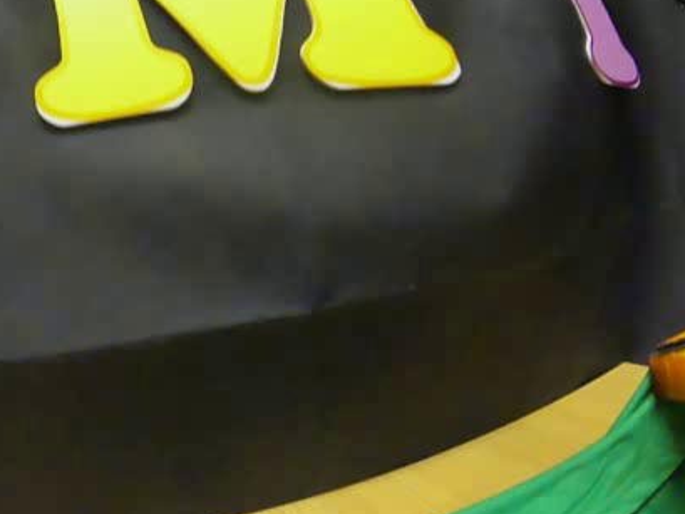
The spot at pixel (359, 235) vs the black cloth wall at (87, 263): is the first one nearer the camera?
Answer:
no
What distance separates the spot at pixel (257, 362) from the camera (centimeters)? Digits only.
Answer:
34.1
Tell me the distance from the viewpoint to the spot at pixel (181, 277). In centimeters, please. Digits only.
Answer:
31.8
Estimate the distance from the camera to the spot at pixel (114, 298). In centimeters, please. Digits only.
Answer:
29.9
